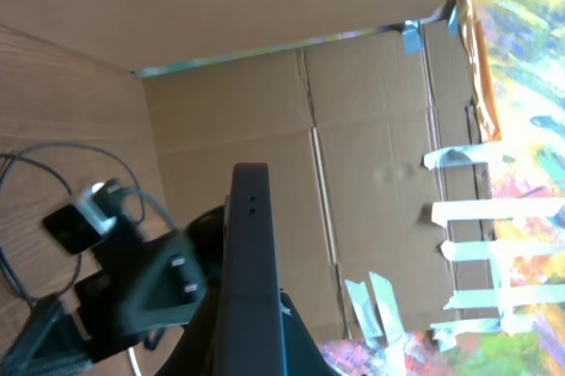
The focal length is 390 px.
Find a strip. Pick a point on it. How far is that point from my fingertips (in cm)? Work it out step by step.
Where the fingertips would meet: at (250, 308), depth ≈ 9.5 cm
Strip: at (530, 207), depth ≈ 98.5 cm
Forward = object depth − fingertip depth = 98.5 − 9.5 = 89.0 cm
Right of the fingertips ≈ 71.0 cm
Down from the fingertips ≈ 5.8 cm
Total distance = √(forward² + right² + down²) = √(89.0² + 71.0² + 5.8²) = 114.0 cm
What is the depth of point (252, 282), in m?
0.079
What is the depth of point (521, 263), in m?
1.000
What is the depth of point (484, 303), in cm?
101.7
